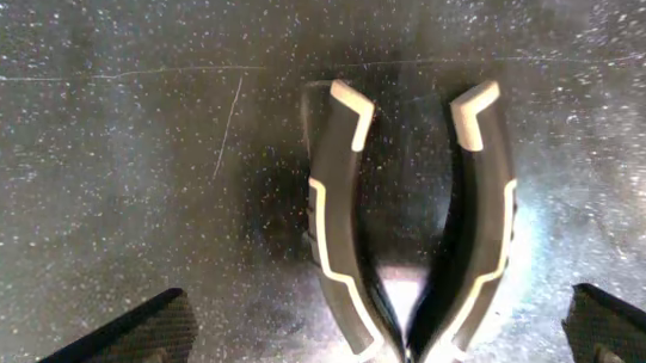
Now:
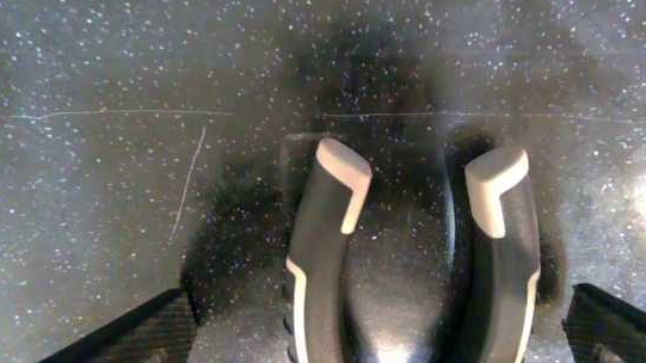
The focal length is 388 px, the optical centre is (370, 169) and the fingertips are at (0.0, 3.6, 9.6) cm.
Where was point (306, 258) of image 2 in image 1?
[325, 174]
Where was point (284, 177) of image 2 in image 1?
[305, 118]
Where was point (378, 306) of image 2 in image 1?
[386, 228]
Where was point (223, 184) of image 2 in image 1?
[256, 126]
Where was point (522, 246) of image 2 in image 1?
[498, 157]
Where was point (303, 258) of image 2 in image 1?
[323, 174]
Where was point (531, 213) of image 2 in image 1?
[504, 131]
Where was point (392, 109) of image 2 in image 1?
[389, 58]
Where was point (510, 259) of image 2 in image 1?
[489, 167]
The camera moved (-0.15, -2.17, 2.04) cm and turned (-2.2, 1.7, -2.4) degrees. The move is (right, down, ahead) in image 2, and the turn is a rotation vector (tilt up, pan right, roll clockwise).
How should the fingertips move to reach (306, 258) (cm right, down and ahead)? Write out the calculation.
Same point in image 1: (325, 174)
Lens distortion: small
Without the rotation = (325, 174) rotated by (2.2, -1.7, 2.4) degrees = (313, 157)
Shift in y = 157 - 258 = -101 px
Pixels from centre = 157 - 169 = -12 px
Depth = (focal length * move down - pixels from centre * move ahead) / shift = (388 * (-2.17) - (-12) * 2.04) / (-101) = (-841.96 - (-24.48)) / (-101) = -817.48 / (-101) = 8.1 cm
Right of the camera = (x - centre x) * depth / focal length = (306 - 370) * 8.1 / 388 = -1.3 cm
Down from the camera = (y - centre y) * depth / focal length = (258 - 169) * 8.1 / 388 = 1.9 cm
From the fingertips = (right, down, depth) - fingertips = (-1.3, 1.9, 8.1) - (0.0, 3.6, 9.6) = (-1.3, -1.7, -1.5) cm
Between the fingers? no
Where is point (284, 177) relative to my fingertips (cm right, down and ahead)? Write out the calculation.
Same point in image 1: (305, 118)
Lens distortion: small
Without the rotation = (305, 118) rotated by (2.2, -1.7, 2.4) degrees = (295, 99)
Shift in y = 99 - 177 = -78 px
Pixels from centre = 99 - 169 = -70 px
Depth = (focal length * move down - pixels from centre * move ahead) / shift = (388 * (-2.17) - (-70) * 2.04) / (-78) = (-841.96 - (-142.8)) / (-78) = -699.16 / (-78) = 9.0 cm
Right of the camera = (x - centre x) * depth / focal length = (284 - 370) * 9.0 / 388 = -2.0 cm
Down from the camera = (y - centre y) * depth / focal length = (177 - 169) * 9.0 / 388 = 0.2 cm
From the fingertips = (right, down, depth) - fingertips = (-2.0, 0.2, 9.0) - (0.0, 3.6, 9.6) = (-2.0, -3.4, -0.6) cm
Between the fingers? no
